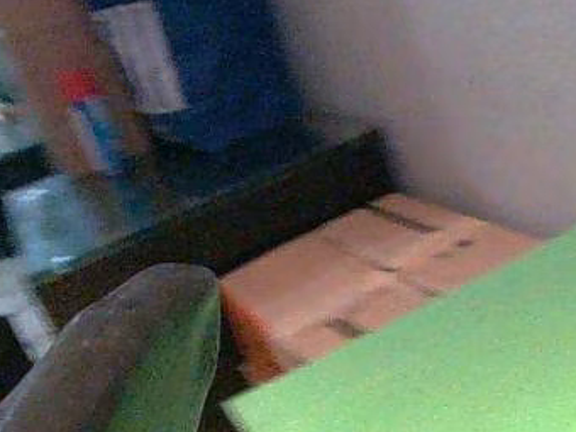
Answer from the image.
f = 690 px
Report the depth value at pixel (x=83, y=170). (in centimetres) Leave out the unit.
126.5
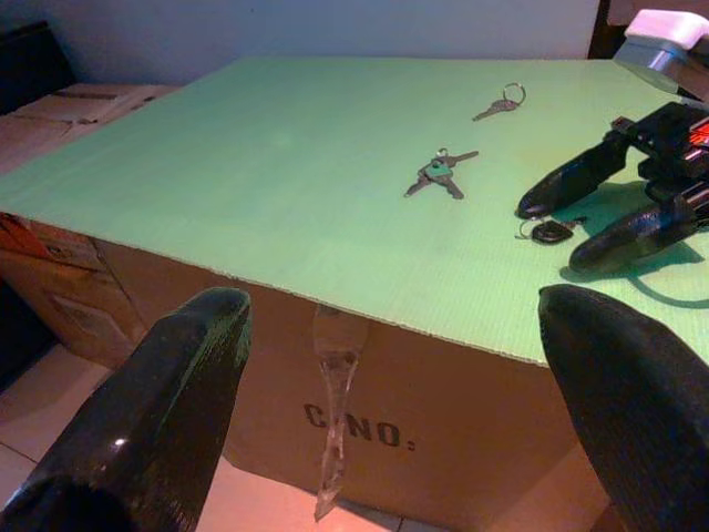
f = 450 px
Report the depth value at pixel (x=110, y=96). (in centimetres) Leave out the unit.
77.7
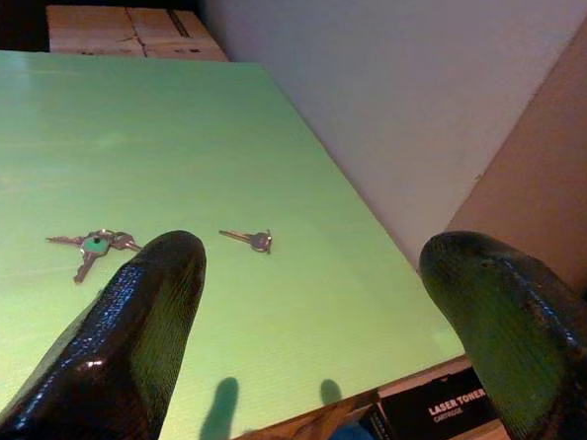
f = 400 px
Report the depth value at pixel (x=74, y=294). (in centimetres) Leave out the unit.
31.5
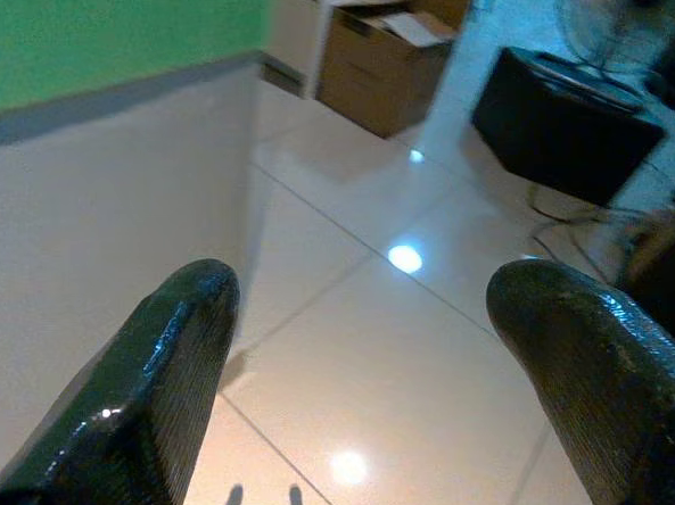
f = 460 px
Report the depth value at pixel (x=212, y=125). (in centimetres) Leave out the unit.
45.1
